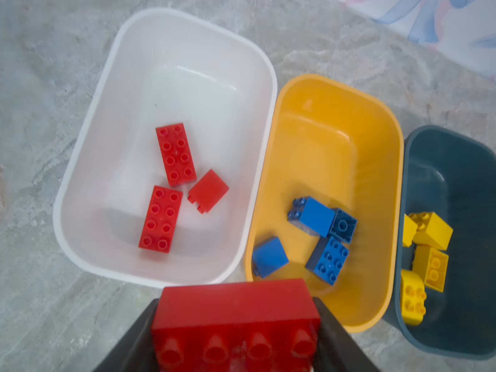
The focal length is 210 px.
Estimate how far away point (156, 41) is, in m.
0.231
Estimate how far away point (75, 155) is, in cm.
17.5
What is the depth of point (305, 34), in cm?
31.9
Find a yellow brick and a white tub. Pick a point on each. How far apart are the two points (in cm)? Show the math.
Yellow brick: pixel (431, 261), depth ≈ 28.7 cm
White tub: pixel (187, 73), depth ≈ 26.7 cm
Gap in the image plane ≈ 40.5 cm
Depth gap = 28.7 - 26.7 = 2.0 cm
Distance = √(gap in the image plane² + depth gap²) = √(40.5² + 2.0²) = 40.5 cm
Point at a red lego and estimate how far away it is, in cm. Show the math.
Pixel: (245, 327)
Opposite edges: (152, 325), (319, 325)
Apparent size = 319 - 152 = 167 px
Actual size ≈ 5.6 cm
Distance = focal length × actual size / apparent size = 210 × 5.6 / 167 = 7.0 cm
